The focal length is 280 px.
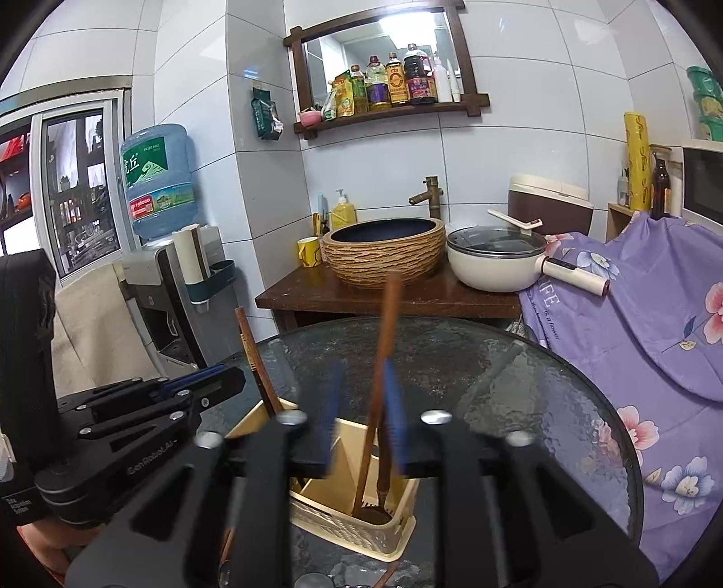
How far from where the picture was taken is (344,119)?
2.906ft

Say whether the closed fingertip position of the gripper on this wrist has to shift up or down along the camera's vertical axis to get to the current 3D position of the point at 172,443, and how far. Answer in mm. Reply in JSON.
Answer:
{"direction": "down", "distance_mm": 21}

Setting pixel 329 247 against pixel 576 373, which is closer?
pixel 576 373

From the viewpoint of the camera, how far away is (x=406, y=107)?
0.798 m

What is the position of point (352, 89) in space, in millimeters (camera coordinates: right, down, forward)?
(-34, -744, 826)

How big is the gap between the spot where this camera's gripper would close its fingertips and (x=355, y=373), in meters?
0.360

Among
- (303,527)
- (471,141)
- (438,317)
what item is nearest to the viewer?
(303,527)

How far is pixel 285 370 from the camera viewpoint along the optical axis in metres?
0.507

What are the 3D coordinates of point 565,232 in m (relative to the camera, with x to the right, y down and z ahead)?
(0.611, -0.177, 0.657)

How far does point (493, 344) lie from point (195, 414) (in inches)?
19.76

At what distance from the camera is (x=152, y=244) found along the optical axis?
2.419ft

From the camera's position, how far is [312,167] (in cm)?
109.9

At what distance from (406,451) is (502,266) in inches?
24.05

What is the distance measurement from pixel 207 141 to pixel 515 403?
1.106 metres

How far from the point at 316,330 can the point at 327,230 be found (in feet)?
1.940

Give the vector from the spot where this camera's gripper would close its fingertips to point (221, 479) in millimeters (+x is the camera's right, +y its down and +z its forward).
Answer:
(-40, 15, -73)

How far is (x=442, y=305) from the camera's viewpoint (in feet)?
2.146

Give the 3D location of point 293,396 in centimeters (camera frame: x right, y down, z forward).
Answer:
(-11.6, 17.7, 43.7)

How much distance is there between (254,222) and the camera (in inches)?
33.90

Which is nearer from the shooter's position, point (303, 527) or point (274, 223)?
point (303, 527)

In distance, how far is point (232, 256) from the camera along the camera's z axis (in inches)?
36.19

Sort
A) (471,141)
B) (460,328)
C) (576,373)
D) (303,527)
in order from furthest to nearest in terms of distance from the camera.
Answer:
(471,141)
(460,328)
(576,373)
(303,527)

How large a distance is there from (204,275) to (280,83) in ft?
2.764

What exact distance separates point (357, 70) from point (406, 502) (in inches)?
45.74

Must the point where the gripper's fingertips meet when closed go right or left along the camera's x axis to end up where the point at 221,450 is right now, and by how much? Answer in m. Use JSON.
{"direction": "left", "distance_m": 0.042}

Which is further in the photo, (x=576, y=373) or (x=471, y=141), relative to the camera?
(x=471, y=141)

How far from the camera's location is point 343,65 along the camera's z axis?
0.865 m
